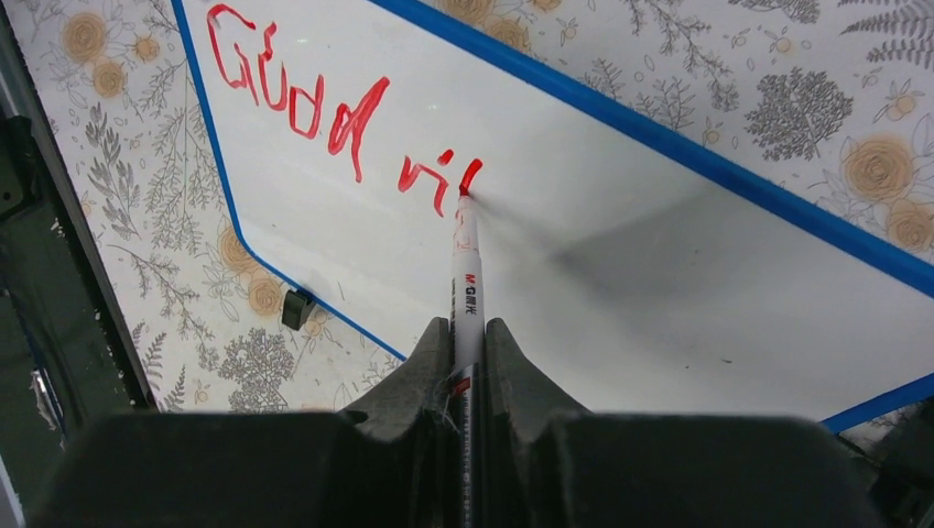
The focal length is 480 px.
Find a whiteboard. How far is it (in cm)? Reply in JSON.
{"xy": [653, 296], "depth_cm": 16.1}
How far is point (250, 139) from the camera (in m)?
0.235
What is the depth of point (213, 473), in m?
0.031
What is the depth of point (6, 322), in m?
0.373
